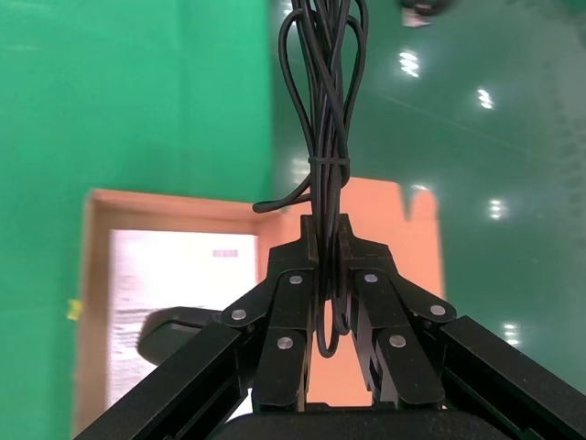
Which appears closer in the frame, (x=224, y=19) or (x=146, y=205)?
(x=146, y=205)

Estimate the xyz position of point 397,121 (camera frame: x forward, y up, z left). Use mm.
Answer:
(588, 145, -155)

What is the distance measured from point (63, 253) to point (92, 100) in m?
0.140

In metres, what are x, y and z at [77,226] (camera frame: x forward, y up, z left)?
(0.343, -0.006, 0.184)

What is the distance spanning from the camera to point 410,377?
0.260ft

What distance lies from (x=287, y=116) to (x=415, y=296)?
41.1 centimetres

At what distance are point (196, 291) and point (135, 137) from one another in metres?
0.158

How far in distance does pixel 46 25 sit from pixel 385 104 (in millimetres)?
423

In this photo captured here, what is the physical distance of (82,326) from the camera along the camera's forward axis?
1.078 ft

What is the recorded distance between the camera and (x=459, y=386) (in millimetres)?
92

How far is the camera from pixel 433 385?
77 mm

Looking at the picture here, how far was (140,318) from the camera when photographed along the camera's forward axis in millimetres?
354

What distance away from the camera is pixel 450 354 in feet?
0.306

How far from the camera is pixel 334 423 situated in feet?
0.216

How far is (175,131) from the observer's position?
1.332 ft

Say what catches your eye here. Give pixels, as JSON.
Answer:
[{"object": "bundled thin black cord", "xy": [321, 110]}]

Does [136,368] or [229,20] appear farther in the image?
[229,20]

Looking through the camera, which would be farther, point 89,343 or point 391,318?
point 89,343
